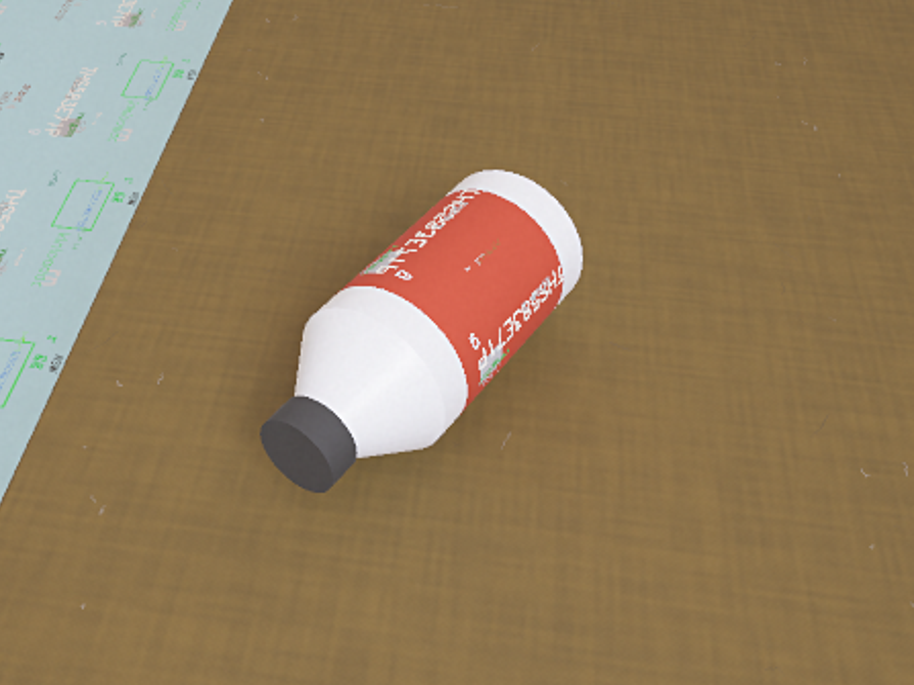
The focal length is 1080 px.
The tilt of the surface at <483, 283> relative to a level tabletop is 34°.
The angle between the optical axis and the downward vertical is 45°.
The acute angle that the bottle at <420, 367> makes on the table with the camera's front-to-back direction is 28°.
